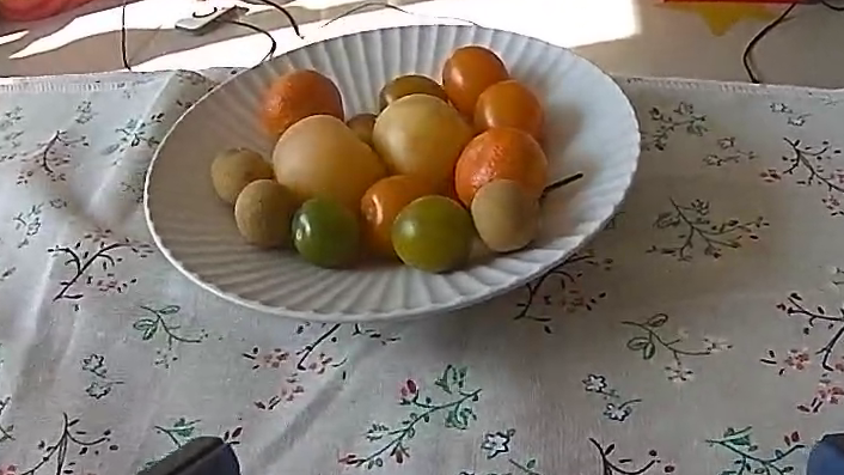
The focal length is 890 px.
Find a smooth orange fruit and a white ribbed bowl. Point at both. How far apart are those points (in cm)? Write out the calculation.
Smooth orange fruit: at (500, 156), depth ≈ 33.9 cm
White ribbed bowl: at (592, 134), depth ≈ 37.6 cm
Offset in the image plane ≈ 4.0 cm
Depth offset = 37.6 - 33.9 = 3.7 cm
Straight-line distance = sqrt(offset in the image plane^2 + depth offset^2) = sqrt(4.0^2 + 3.7^2) = 5.4 cm
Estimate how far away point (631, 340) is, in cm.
32.8
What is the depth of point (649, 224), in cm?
38.0
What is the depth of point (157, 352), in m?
0.327
